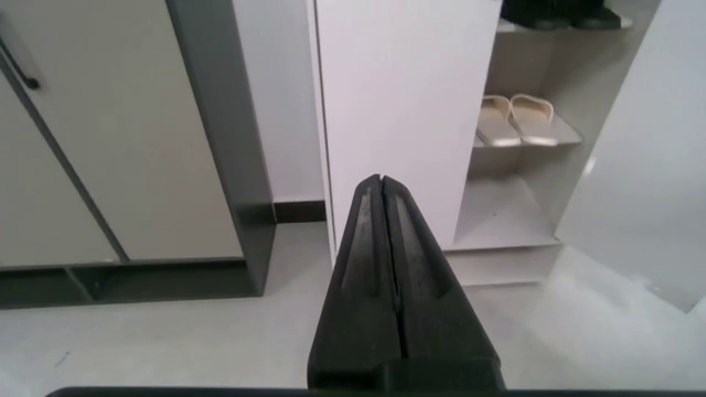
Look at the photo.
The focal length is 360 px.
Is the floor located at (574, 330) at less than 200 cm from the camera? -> Yep.
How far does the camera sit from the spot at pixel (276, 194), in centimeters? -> About 94.8 cm.
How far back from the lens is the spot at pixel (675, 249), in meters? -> About 0.566 m.
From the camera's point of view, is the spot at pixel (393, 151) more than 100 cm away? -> Nope.
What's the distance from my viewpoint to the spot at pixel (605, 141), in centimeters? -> About 57.5 cm.
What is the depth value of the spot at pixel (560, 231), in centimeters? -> About 69.9 cm.
